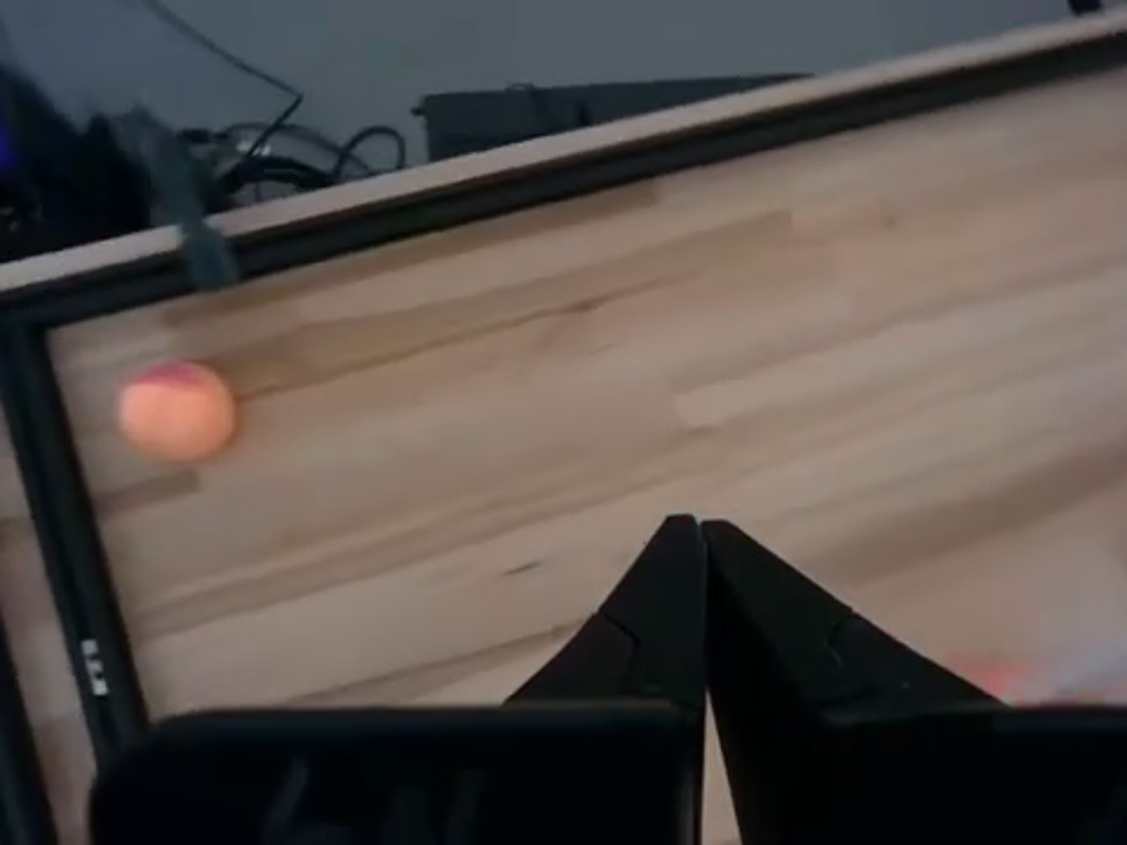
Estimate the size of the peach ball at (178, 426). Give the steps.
Actual size ≈ 5.1 cm
Endpoints: (178, 362), (178, 463)
Size in pixels = 463 − 362 = 101 px
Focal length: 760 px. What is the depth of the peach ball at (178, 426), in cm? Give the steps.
Depth = focal length × actual size ÷ size in pixels = 760 × 5.1 ÷ 101 = 38.4 cm
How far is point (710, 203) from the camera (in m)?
0.473
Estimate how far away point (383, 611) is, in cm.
42.2
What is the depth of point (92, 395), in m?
0.411
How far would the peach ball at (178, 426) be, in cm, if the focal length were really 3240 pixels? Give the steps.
Depth = focal length × actual size ÷ size in pixels = 3240 × 5.1 ÷ 101 = 163.6 cm
